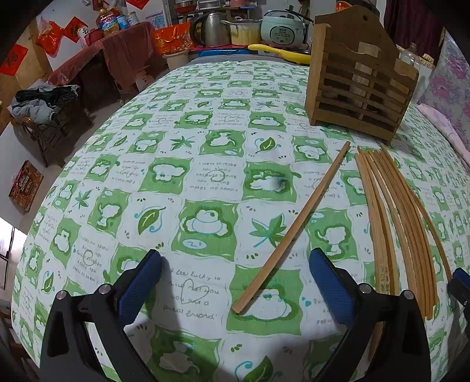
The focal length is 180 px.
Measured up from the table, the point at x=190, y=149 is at 0.0 in.
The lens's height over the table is 4.4 in.
